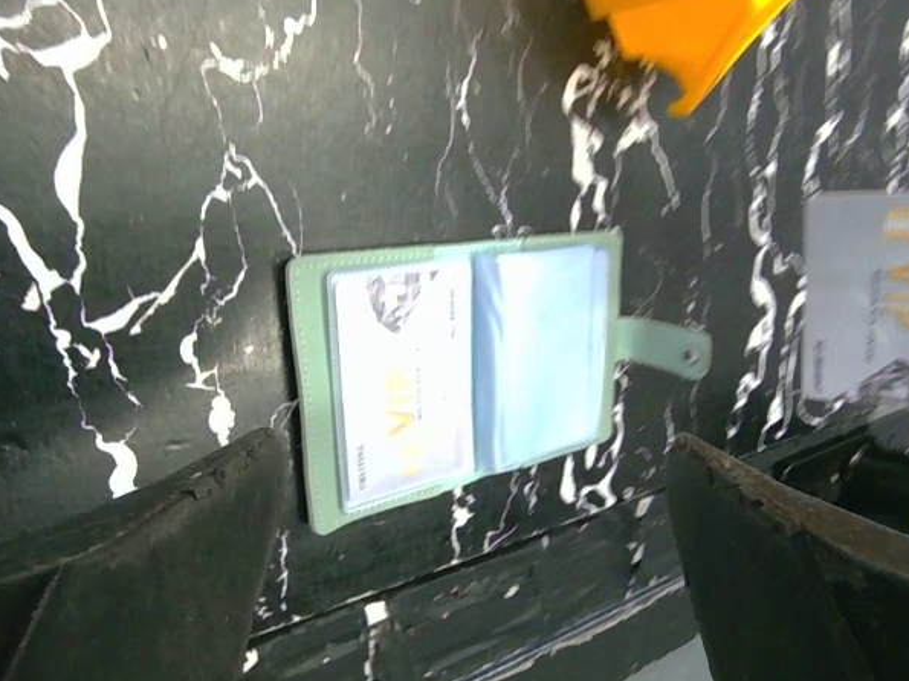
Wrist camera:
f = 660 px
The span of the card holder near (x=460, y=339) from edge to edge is 100 mm.
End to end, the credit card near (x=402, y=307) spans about 89 mm.
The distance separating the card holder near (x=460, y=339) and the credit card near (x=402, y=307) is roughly 30 mm.
